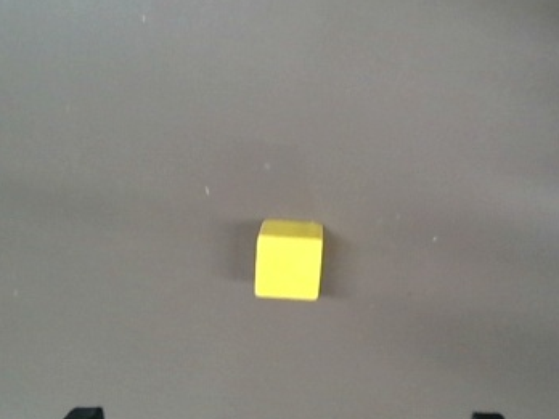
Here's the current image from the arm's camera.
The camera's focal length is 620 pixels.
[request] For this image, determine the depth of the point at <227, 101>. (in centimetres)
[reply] Approx. 50.1 cm
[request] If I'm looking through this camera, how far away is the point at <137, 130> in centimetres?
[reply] Approx. 51.4 cm
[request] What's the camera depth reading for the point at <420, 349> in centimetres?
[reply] Approx. 53.7 cm
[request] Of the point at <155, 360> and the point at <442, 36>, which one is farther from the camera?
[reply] The point at <155, 360>
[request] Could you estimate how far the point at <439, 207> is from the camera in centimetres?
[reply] Approx. 50.5 cm
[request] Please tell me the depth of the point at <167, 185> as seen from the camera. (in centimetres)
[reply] Approx. 52.3 cm
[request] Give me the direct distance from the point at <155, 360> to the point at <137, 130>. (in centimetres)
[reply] Approx. 20.3 cm
